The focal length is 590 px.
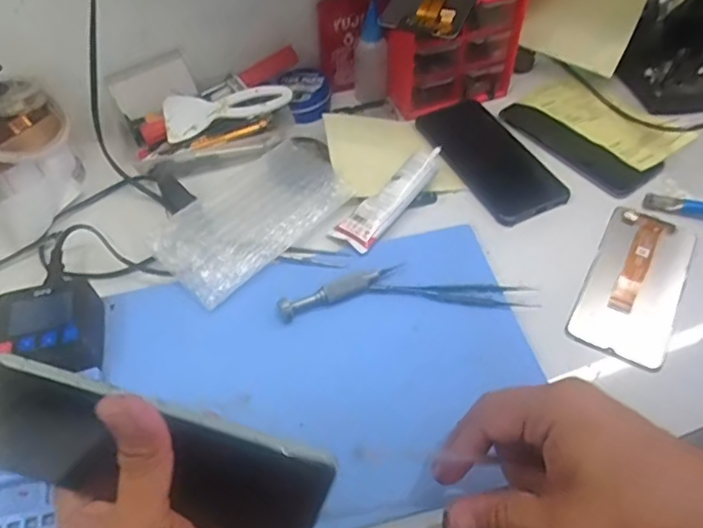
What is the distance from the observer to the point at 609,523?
0.268m

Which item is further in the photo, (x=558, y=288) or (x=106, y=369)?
(x=558, y=288)

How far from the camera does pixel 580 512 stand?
272mm

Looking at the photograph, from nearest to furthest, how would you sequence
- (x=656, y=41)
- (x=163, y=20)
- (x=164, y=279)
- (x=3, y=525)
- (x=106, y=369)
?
(x=3, y=525)
(x=106, y=369)
(x=164, y=279)
(x=163, y=20)
(x=656, y=41)

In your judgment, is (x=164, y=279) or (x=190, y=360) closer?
(x=190, y=360)

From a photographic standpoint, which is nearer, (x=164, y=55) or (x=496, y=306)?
(x=496, y=306)

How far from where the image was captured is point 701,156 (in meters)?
0.598

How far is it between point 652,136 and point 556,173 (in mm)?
112

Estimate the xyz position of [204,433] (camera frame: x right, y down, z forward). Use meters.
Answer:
(-0.066, 0.076, 0.263)

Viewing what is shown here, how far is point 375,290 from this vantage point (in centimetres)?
46.7

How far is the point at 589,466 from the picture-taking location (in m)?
0.276

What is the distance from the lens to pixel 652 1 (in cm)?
61.6

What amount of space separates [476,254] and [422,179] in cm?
8.5

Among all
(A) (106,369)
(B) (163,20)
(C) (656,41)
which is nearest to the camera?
(A) (106,369)

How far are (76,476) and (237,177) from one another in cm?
30.9

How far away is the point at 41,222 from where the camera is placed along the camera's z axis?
0.531 meters

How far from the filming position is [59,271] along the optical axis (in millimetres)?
482

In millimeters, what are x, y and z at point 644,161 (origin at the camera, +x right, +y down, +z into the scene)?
(286, -100, 564)

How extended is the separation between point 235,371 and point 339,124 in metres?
0.272

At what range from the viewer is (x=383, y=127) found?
596 mm

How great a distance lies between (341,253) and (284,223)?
0.055 meters

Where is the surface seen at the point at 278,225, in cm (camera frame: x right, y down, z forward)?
(-6.2, -3.3, 49.7)

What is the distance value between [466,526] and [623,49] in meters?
0.575
